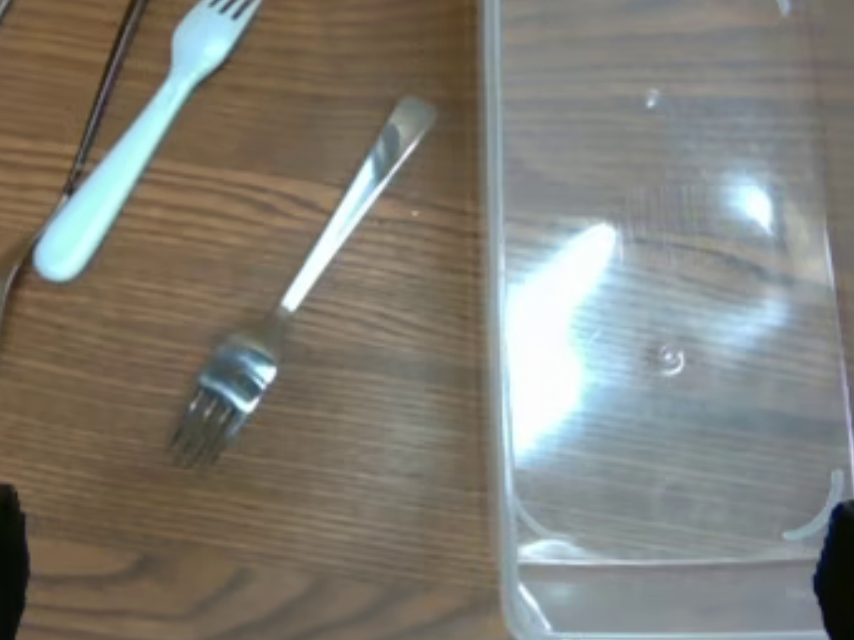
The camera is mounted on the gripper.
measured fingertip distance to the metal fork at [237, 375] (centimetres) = 25.3
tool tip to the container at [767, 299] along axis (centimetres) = 24.5
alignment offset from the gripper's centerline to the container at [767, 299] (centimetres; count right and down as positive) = (15.2, 11.3)
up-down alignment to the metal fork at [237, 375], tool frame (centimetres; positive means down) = 12.6
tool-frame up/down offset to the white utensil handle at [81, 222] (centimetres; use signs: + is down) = 7.2
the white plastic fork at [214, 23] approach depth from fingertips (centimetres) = 30.0
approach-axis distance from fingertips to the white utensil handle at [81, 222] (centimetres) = 23.8
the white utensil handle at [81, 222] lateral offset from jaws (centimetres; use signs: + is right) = -14.5
